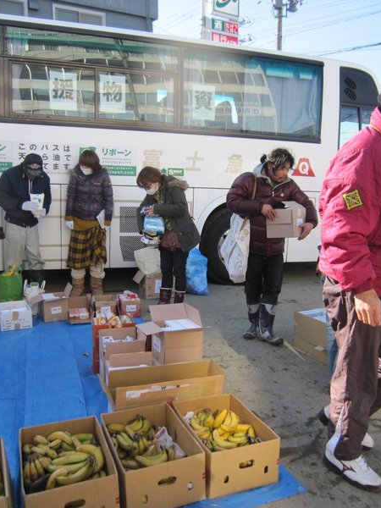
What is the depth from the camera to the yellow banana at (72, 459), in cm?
220.6
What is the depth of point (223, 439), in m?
2.504
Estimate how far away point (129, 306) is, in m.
5.230
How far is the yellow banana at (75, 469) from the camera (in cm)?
209.8
